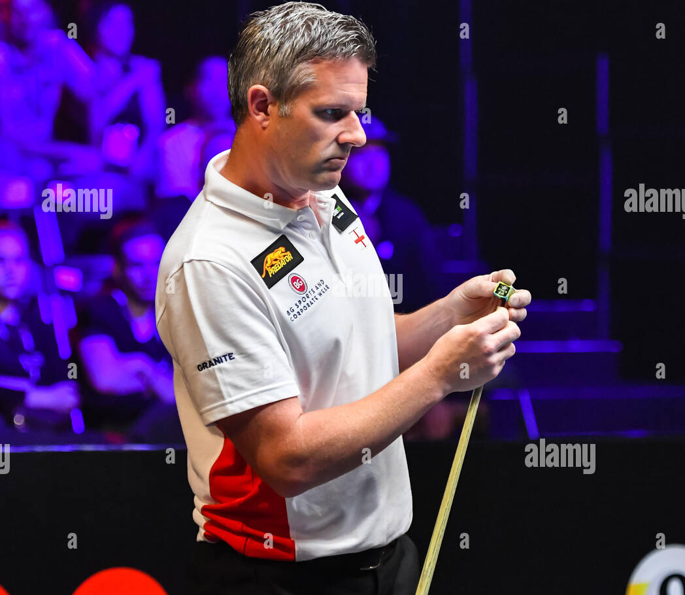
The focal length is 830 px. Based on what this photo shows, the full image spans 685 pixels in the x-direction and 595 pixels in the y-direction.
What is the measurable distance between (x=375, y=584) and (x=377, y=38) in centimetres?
199

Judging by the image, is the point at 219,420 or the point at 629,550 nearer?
the point at 219,420

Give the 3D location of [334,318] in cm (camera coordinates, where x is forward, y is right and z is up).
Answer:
(158, -1, -4)

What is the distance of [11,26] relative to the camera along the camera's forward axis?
9.49ft

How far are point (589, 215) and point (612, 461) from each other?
91cm

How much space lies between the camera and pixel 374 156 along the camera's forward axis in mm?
2993

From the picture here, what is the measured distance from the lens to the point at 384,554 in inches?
67.1

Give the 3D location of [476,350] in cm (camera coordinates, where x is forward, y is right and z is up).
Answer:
(154, 25, -10)

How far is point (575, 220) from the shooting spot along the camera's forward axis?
9.95 feet

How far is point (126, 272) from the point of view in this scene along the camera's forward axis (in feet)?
9.66

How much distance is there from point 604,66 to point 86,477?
236 cm

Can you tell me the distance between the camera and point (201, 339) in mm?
1465

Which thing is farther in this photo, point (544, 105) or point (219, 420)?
point (544, 105)

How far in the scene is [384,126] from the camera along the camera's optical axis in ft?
9.79

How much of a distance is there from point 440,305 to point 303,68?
0.64 meters

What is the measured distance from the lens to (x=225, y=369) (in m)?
1.44

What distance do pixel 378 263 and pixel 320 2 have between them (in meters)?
1.47

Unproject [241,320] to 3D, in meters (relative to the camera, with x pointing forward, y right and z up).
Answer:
(1.46, -0.18, -0.04)

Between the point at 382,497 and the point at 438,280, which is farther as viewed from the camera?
the point at 438,280

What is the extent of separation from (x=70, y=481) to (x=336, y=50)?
196 cm

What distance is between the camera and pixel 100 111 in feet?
9.59
